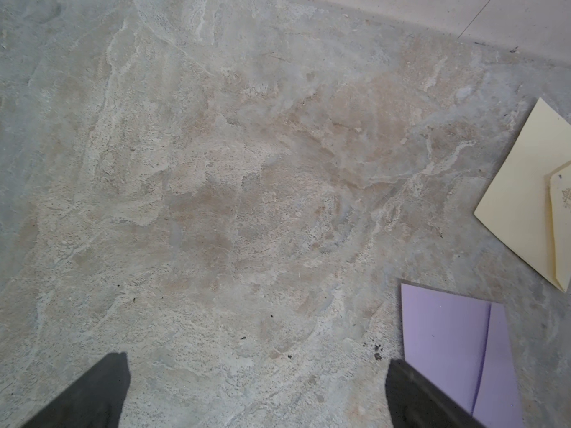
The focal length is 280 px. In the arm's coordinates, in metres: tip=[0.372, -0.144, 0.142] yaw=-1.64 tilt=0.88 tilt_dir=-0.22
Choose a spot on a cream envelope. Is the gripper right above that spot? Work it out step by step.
Cream envelope: at (537, 190)
Where the gripper would land: (222, 349)
Error right in the picture ≈ 0.354 m
Error up in the picture ≈ 0.148 m
Picture right, in the arm's axes = (cos(yaw), sin(yaw)) = (cos(-1.64), sin(-1.64)) = (-0.069, -0.998)
Picture up, in the arm's axes = (-sin(yaw), cos(yaw)) = (0.998, -0.069)
Move = error right · picture right + error up · picture up = 0.354 · (-0.069, -0.998) + 0.148 · (0.998, -0.069) = (0.123, -0.364) m
New position = tip + move = (0.372, -0.144) + (0.123, -0.364) = (0.495, -0.508) m
Distance to move = √(0.123² + (-0.364)²) = 0.384 m
Lined up (within 0.02 m)? 0.384 ≥ 0.02, so no
